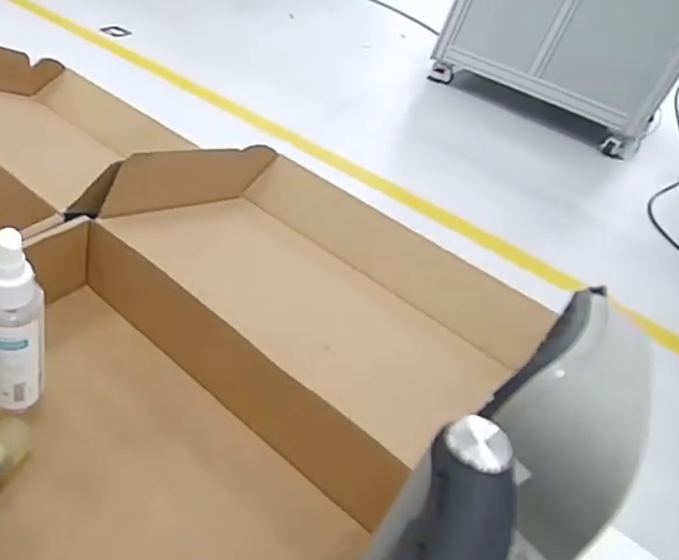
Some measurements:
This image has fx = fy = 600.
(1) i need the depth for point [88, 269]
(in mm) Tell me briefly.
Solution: Point [88, 269] has a depth from the camera of 457 millimetres.
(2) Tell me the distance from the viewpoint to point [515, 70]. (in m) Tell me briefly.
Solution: From where the picture was taken, point [515, 70] is about 2.58 metres away.
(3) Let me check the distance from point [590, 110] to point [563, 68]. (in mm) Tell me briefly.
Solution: In the real scene, point [590, 110] and point [563, 68] are separated by 194 millimetres, point to point.
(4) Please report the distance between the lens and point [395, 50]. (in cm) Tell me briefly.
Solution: The estimated depth of point [395, 50] from the camera is 299 centimetres.
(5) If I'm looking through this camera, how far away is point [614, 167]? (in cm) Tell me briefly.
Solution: Point [614, 167] lies at roughly 260 centimetres from the camera.
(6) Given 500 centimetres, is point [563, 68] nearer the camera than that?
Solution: Yes.
